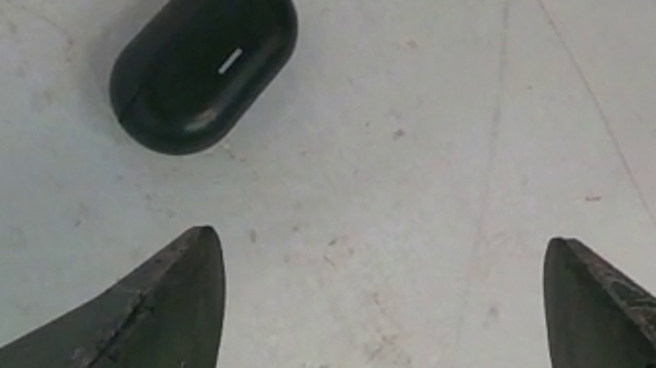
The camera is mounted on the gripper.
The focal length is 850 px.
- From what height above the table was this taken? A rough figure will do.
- 27cm
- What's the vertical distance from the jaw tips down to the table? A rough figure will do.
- 13cm
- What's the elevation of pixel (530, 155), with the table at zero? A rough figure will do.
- 0cm
